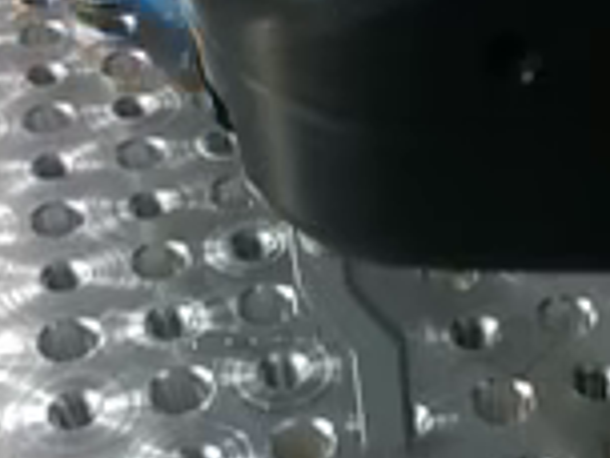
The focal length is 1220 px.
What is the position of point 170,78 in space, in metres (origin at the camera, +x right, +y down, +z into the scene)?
(-0.024, -0.027, 0.234)

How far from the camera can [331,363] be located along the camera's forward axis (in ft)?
0.575

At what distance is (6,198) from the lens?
210 mm

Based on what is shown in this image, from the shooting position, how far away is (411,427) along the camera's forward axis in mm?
161

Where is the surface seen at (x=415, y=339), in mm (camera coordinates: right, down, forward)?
(16, 16, 178)

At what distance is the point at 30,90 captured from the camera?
0.234 m

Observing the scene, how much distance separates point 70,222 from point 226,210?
2.5 centimetres

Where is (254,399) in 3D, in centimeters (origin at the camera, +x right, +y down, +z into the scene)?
(-0.7, 2.4, 17.1)

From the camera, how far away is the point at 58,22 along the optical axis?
25.1cm

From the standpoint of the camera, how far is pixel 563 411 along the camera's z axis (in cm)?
16.4

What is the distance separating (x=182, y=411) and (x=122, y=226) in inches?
1.65

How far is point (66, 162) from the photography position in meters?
0.217

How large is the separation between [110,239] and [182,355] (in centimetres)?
3.0

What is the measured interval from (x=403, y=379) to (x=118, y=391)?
4.4 centimetres

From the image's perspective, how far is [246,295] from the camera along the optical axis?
18.8 cm

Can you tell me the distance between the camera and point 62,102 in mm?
230

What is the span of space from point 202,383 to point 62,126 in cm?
7.0
